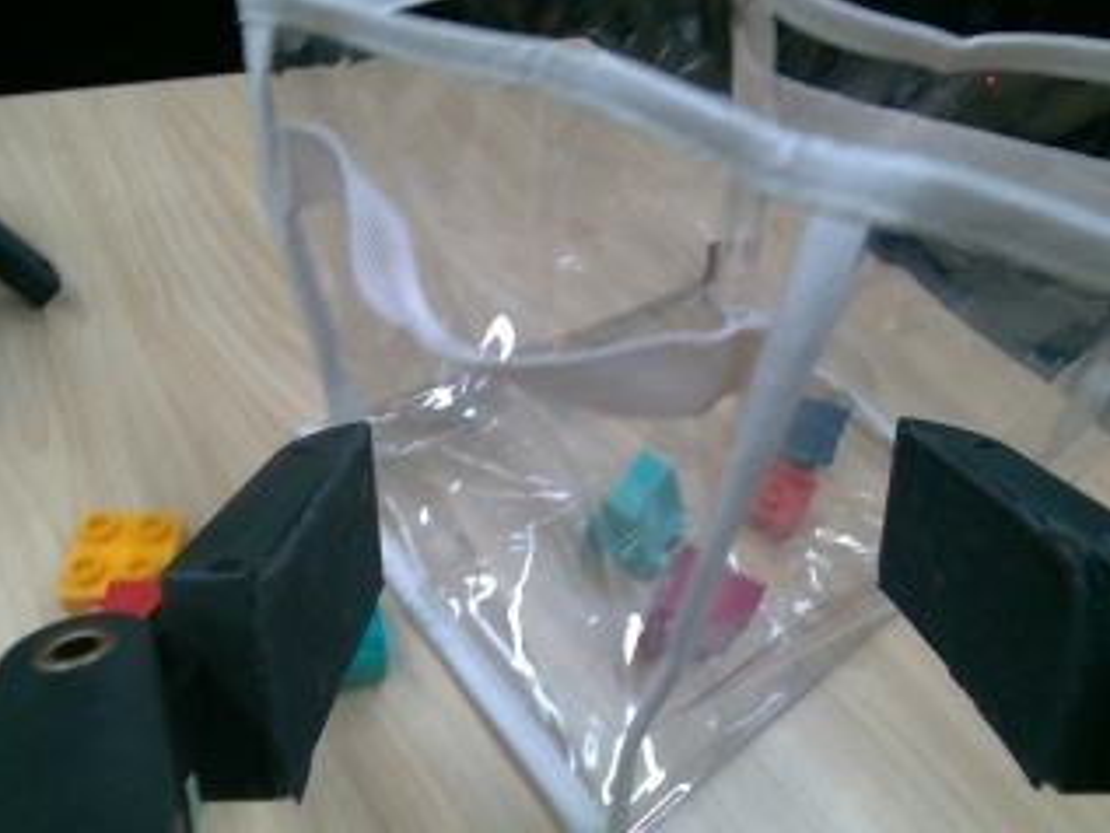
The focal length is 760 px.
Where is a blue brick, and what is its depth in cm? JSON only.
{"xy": [810, 439], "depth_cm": 34.3}
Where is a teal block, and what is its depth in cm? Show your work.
Location: (635, 526)
Edges: (617, 562), (674, 477)
Size in pixels = √((674 - 617)² + (562 - 477)²) = 102 px
True size ≈ 3.9 cm
Depth = focal length × true size / size in pixels = 760 × 3.9 / 102 = 29.1 cm
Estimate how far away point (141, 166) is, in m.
0.42
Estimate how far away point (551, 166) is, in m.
0.49
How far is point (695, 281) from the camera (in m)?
0.44
